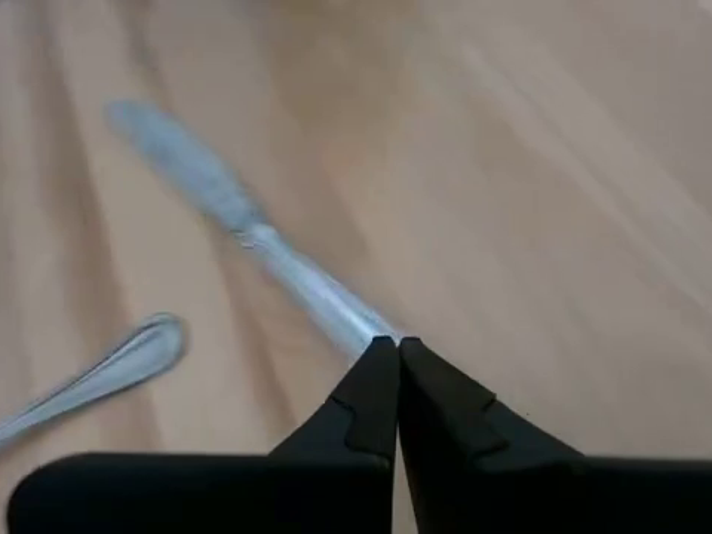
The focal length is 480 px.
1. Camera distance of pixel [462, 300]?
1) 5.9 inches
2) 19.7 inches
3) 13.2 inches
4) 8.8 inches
1
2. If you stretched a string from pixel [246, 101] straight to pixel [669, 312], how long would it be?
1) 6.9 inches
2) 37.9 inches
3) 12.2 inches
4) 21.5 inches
1
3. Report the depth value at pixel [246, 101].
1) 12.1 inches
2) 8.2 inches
2
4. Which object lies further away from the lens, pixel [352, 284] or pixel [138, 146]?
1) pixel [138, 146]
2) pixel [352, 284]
1
